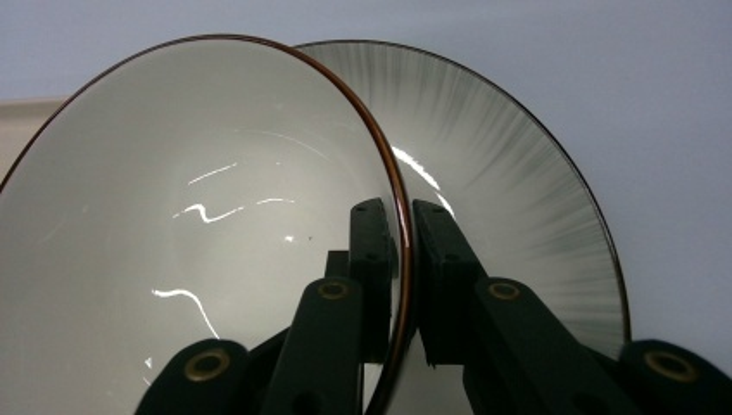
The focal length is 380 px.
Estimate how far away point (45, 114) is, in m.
0.201
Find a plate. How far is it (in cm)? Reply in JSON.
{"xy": [485, 165], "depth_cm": 12.7}
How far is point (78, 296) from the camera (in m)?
0.140
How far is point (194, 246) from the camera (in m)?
0.162
